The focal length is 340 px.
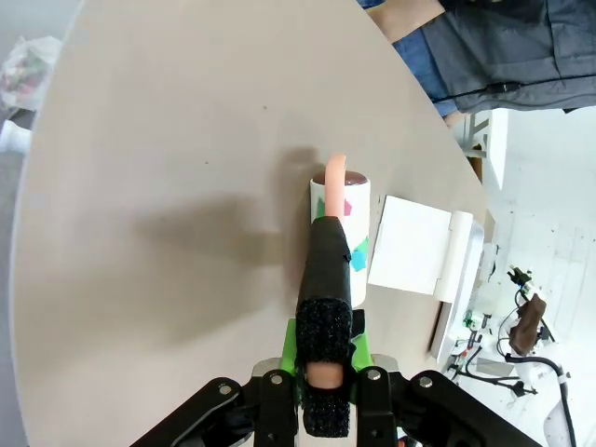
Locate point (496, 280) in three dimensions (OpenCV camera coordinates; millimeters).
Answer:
(2058, 540, 3055)

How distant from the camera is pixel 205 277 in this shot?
19.8 cm

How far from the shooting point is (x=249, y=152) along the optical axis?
207 mm

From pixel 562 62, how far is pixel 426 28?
0.253 metres

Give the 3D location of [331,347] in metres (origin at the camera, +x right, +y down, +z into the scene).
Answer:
(0.011, 0.040, 0.109)

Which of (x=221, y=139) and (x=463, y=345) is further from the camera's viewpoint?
(x=463, y=345)

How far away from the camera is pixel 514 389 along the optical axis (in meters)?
1.902

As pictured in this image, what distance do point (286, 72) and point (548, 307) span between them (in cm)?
382.8

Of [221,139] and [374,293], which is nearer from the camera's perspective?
[221,139]

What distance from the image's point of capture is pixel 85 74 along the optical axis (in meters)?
0.121

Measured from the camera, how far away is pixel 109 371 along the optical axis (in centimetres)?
15.4

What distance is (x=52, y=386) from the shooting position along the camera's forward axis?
5.02 inches

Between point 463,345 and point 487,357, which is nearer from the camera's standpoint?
point 463,345

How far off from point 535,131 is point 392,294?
3559 mm

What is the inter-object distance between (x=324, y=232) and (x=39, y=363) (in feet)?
0.538

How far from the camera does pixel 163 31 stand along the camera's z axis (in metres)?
0.144

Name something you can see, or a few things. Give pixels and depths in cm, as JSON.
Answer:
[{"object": "handle", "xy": [328, 280], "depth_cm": 12.5}]

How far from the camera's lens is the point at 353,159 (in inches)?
11.94
